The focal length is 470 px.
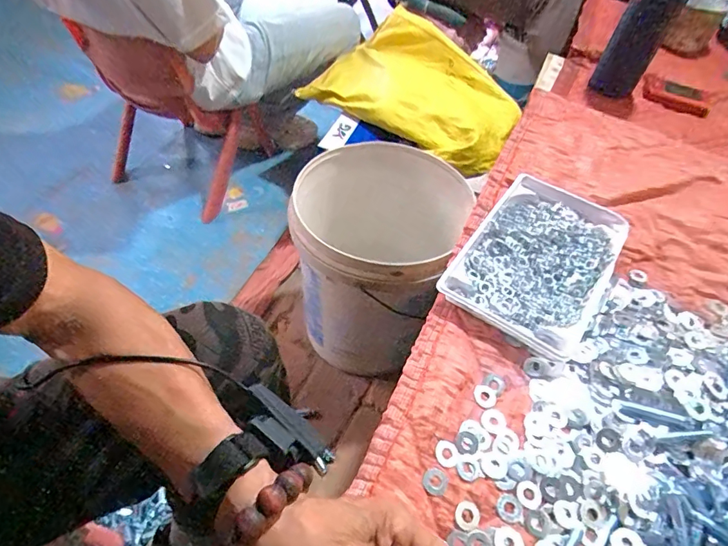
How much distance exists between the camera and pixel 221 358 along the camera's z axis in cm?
38.3

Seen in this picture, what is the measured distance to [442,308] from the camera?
50.9 cm

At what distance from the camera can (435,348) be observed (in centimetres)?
48.1

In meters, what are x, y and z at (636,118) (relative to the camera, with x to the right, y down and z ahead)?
(0.428, -0.242, 0.731)

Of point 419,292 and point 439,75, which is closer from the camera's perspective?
point 419,292

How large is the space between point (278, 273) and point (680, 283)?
802 mm

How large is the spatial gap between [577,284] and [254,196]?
887mm

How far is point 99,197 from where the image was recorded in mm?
1165

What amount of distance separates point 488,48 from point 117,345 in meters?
1.42

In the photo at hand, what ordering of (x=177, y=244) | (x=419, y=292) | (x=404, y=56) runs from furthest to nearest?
(x=177, y=244)
(x=404, y=56)
(x=419, y=292)

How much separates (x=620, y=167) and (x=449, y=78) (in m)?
0.47

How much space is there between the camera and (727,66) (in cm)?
72.7

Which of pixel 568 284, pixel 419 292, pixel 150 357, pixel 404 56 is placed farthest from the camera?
pixel 404 56

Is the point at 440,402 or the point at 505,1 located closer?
the point at 440,402

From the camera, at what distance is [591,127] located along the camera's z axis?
70.2 cm

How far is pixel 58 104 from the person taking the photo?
1.23 m

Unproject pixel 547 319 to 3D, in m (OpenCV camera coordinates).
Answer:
(0.194, 0.049, 0.492)

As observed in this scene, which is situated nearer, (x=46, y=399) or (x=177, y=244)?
(x=46, y=399)

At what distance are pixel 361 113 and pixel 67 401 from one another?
77.6 cm

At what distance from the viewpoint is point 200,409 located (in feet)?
1.05

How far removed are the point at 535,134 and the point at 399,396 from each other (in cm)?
45.6

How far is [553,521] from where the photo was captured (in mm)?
388

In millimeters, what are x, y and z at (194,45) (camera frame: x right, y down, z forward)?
(-277, -371, 760)
